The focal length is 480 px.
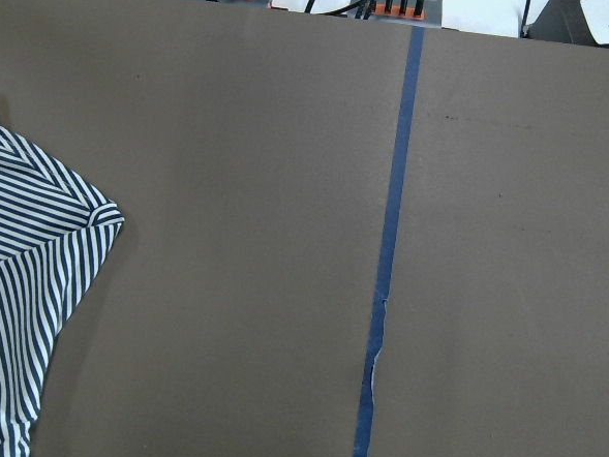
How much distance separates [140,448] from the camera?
12.12 inches

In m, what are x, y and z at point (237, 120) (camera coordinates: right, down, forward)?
(-0.052, -0.084, 0.371)

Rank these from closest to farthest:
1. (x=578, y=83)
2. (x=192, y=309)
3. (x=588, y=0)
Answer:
(x=192, y=309) < (x=578, y=83) < (x=588, y=0)

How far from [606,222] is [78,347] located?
1.253ft

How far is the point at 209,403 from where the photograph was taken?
31.5cm

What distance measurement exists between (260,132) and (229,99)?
3.8cm

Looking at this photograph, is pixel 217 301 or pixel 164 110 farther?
pixel 164 110

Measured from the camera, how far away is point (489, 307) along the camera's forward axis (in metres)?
0.330

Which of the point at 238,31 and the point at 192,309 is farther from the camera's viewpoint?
the point at 238,31

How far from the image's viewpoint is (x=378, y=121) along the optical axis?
36.8cm

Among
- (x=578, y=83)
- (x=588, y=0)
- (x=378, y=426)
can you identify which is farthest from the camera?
(x=588, y=0)

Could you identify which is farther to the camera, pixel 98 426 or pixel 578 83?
pixel 578 83

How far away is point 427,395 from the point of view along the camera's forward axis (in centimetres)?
31.5

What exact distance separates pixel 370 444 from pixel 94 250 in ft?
0.757

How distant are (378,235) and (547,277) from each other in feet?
0.392

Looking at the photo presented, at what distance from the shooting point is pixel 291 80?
37.9 centimetres

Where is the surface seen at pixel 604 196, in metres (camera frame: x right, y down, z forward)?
(0.218, -0.023, 0.350)

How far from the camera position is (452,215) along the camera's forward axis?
348 mm

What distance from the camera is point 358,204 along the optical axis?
1.151ft

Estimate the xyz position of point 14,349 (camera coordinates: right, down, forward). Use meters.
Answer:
(-0.196, 0.082, 0.320)

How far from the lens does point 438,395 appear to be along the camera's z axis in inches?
12.38

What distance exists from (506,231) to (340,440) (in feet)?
0.606

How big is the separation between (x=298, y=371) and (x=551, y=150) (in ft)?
0.810
